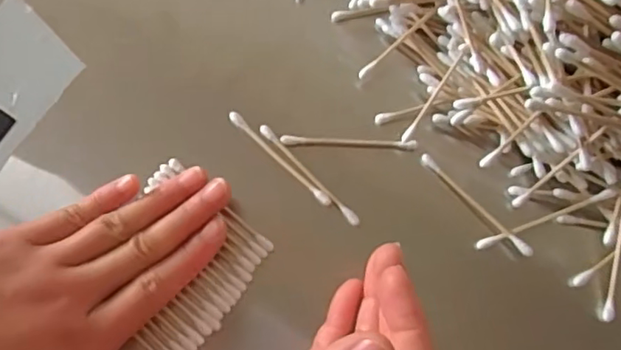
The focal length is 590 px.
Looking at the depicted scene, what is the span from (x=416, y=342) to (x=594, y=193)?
0.435 feet

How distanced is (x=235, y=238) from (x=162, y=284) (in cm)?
4.1

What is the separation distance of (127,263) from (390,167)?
14.5 cm

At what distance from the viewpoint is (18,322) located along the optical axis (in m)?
0.25

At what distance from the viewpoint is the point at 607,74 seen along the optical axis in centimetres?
26.0

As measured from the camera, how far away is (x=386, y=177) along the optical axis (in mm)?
328

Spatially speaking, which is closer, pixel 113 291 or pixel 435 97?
pixel 113 291

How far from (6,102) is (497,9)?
261mm

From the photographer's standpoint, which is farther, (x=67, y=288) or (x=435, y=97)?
(x=435, y=97)

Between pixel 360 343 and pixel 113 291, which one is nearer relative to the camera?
pixel 360 343

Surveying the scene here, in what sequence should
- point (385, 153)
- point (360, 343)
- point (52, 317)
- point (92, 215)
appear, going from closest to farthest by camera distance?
point (360, 343) → point (52, 317) → point (92, 215) → point (385, 153)

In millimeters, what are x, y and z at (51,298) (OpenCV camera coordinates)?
(-116, 55, 262)

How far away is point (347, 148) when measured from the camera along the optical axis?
315mm

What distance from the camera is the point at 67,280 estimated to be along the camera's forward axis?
268mm

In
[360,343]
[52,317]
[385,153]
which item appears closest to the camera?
[360,343]

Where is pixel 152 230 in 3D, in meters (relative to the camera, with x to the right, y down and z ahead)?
(-0.076, 0.027, 0.283)

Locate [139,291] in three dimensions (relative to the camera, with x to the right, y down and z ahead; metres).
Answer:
(-0.079, 0.054, 0.273)

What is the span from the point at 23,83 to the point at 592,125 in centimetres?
29.2

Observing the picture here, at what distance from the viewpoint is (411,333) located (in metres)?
0.22

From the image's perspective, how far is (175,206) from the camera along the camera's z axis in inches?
11.32

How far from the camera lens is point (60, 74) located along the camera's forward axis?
32.4 centimetres

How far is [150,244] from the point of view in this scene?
281mm

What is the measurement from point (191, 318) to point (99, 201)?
7.2cm
